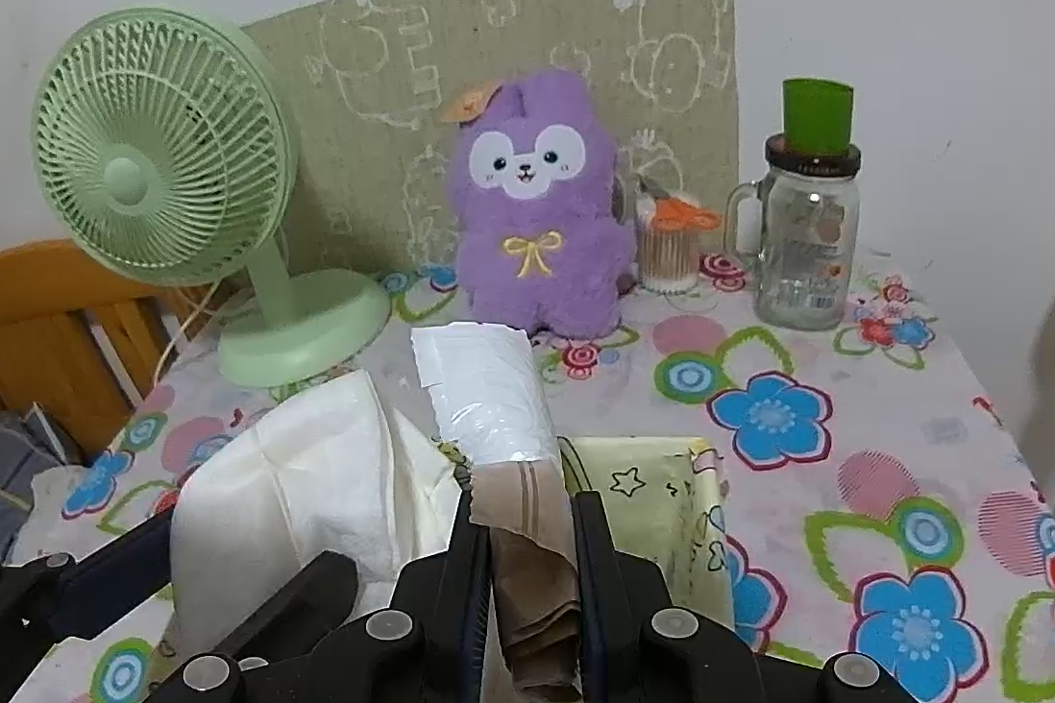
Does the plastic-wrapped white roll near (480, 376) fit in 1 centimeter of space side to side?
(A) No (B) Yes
(A) No
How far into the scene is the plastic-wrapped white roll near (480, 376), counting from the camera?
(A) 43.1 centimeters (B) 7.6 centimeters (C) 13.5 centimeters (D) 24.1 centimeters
(C) 13.5 centimeters
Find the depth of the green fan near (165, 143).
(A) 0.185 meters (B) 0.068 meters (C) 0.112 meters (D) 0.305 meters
(D) 0.305 meters
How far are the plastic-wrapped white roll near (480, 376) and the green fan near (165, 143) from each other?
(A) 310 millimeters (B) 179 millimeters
(A) 310 millimeters
